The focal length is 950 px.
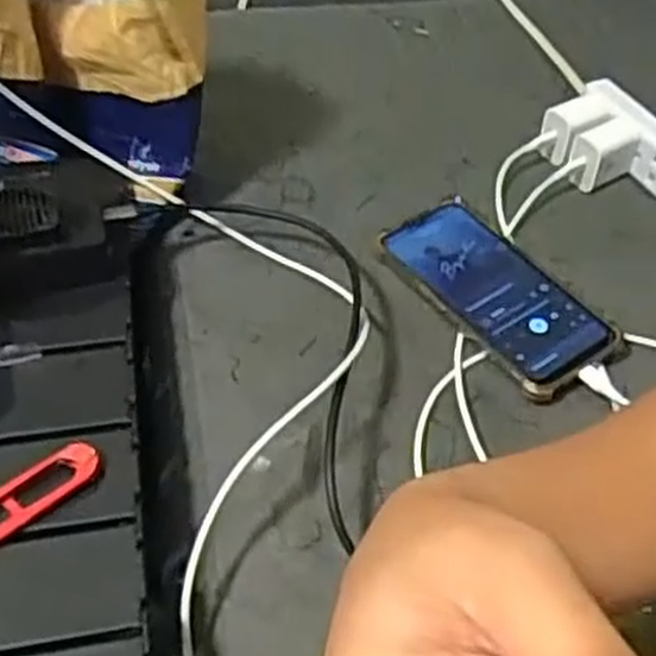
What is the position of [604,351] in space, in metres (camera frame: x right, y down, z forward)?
(0.174, 0.015, 0.591)

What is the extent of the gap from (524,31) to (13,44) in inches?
18.71

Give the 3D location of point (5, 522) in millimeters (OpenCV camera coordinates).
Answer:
(-155, 93, 466)

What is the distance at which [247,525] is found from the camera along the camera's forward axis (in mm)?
518

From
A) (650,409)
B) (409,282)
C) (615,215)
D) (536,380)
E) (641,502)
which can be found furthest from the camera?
(615,215)

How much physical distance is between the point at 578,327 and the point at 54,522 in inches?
13.09

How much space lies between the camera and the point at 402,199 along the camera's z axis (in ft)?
2.284

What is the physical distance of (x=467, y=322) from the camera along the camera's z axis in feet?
1.983

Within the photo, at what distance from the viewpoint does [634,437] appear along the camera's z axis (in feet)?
0.963

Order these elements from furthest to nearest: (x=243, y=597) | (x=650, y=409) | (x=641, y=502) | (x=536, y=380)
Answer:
(x=536, y=380) > (x=243, y=597) > (x=650, y=409) > (x=641, y=502)

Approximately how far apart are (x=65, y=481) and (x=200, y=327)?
0.158 m

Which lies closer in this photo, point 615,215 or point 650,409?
point 650,409

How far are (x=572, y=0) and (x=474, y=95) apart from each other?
206 mm

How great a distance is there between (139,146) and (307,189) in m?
0.122

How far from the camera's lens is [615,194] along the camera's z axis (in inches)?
28.05

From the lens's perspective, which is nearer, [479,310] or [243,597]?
[243,597]

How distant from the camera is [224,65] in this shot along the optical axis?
784 mm

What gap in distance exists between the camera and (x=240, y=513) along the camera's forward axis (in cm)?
51.8

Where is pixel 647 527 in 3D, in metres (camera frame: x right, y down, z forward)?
(0.092, 0.058, 0.271)

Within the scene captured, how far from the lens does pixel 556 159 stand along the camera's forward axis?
2.381ft

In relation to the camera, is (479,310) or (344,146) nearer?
(479,310)

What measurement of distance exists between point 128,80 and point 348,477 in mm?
291

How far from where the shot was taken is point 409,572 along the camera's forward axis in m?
0.187
